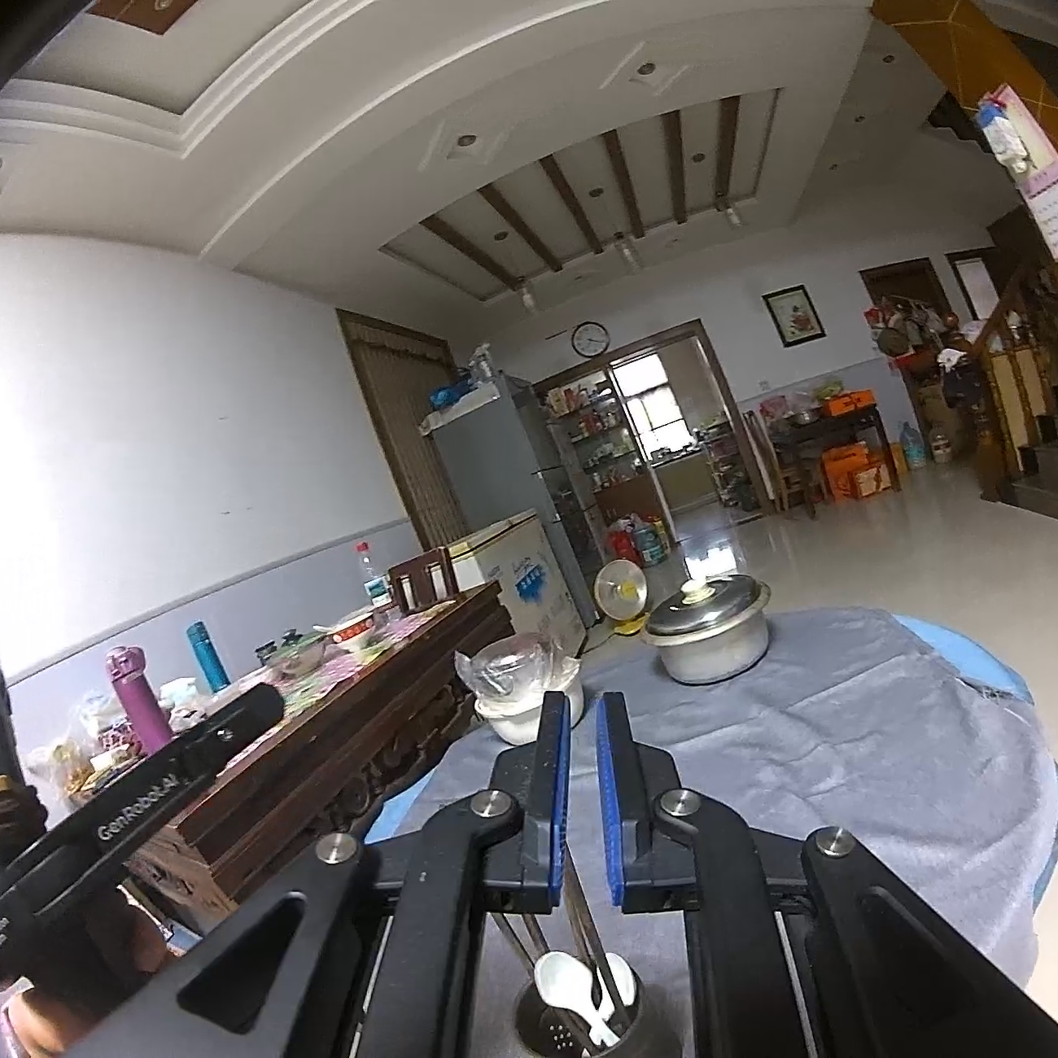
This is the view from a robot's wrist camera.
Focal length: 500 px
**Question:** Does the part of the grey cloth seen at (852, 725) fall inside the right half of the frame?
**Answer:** yes

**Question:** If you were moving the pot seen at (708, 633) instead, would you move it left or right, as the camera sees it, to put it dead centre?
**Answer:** left

